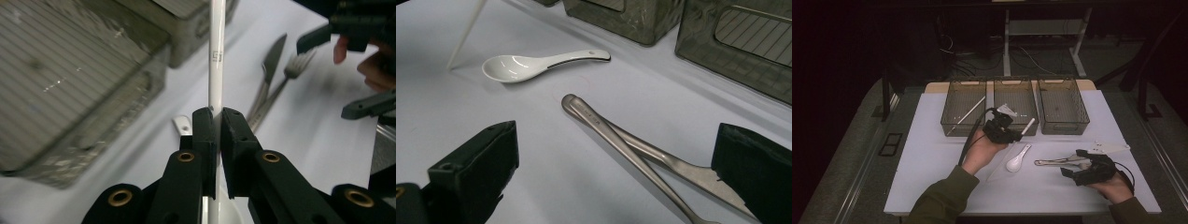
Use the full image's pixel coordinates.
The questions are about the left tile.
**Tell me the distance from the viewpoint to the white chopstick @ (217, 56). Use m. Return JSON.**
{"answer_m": 0.09}

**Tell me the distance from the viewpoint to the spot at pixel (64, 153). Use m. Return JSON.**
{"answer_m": 0.14}

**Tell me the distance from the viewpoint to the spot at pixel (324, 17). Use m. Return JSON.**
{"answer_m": 0.38}

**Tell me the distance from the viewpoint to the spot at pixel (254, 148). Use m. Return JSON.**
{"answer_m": 0.07}

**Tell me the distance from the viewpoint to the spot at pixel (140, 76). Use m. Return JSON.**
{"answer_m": 0.17}

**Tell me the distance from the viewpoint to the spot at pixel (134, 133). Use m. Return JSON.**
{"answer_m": 0.21}

